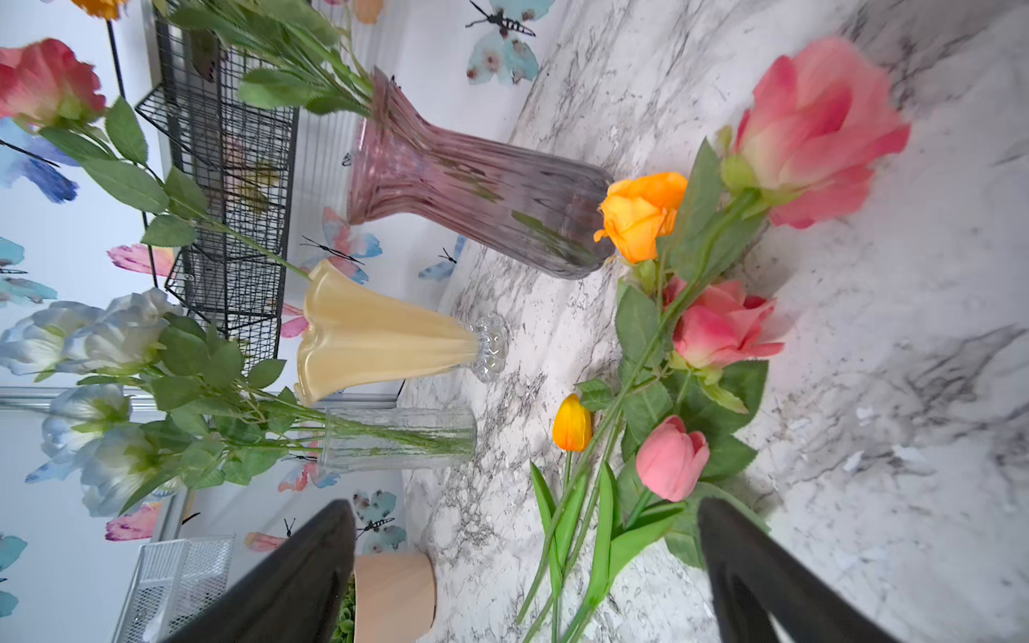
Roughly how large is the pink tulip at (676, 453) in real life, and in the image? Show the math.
Actual size ≈ 4.1 cm
Edges: (651, 490), (691, 433)
Size in the image = √((691 − 651)² + (490 − 433)²) = 70 px
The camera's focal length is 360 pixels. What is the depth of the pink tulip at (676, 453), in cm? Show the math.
Distance from the camera = focal length × actual size / size in the image = 360 × 4.1 / 70 = 21.1 cm
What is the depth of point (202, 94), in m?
0.416
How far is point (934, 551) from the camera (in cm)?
15.2
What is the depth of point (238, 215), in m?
0.527
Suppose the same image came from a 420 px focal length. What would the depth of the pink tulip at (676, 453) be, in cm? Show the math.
Distance from the camera = focal length × actual size / size in the image = 420 × 4.1 / 70 = 24.6 cm
